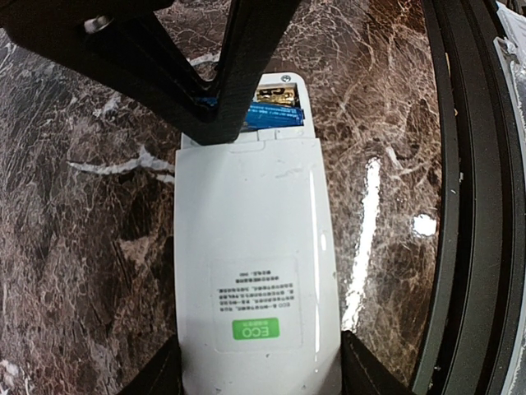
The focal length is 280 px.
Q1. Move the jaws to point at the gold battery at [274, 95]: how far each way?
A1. 0.2 inches to the right, 3.2 inches up

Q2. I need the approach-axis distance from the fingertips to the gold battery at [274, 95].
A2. 2.1 inches

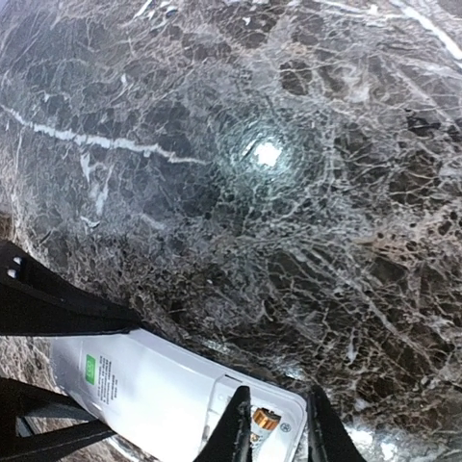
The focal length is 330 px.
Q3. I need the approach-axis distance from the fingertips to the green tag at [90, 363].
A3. 1.2 inches

